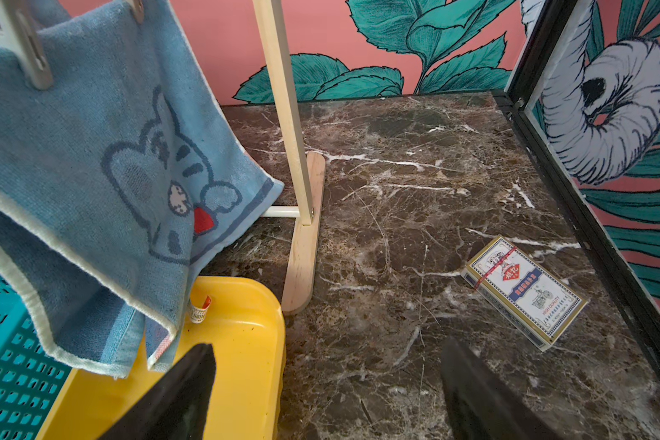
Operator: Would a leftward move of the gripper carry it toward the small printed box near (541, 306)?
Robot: no
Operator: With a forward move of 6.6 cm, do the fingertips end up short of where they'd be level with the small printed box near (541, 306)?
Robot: yes
